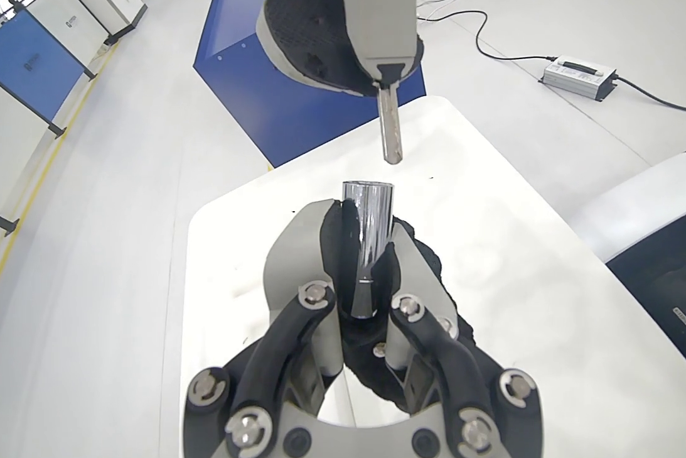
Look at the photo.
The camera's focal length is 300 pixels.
If the robot picked up the power adapter, would it need to carry it left or right to reach the metal pin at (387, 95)? Return JSON. -> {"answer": "left"}
To reach the metal pin, which is stationary, would the power adapter move closer to the camera or farther from the camera? Return JSON. -> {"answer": "closer"}
